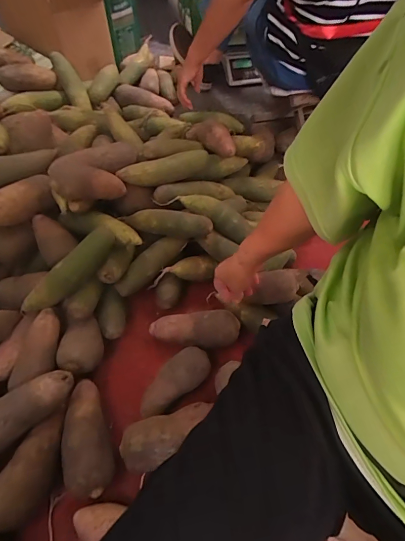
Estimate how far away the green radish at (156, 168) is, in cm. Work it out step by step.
Edges: (119, 177), (209, 156)
Actual span: about 20.3 cm
Span in the image = sqrt((209 - 119)^2 + (177 - 156)^2) = 92 px
Focal length: about 340 px
Depth = focal length * actual span / span in the image = 340 * 20.3 / 92 = 75.0 cm
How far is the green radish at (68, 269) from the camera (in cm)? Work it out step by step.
Edges: (26, 313), (113, 232)
Actual span: about 22.2 cm
Span in the image = sqrt((113 - 26)^2 + (313 - 232)^2) = 119 px
Depth = focal length * actual span / span in the image = 340 * 22.2 / 119 = 63.4 cm
